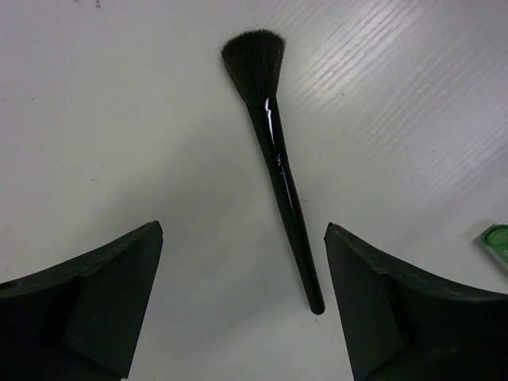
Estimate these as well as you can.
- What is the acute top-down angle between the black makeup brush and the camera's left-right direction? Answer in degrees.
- Approx. 80 deg
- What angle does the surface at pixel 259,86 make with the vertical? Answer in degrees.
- Approx. 87 deg
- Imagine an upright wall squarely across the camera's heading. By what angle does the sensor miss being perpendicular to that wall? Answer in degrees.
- Approx. 14 deg
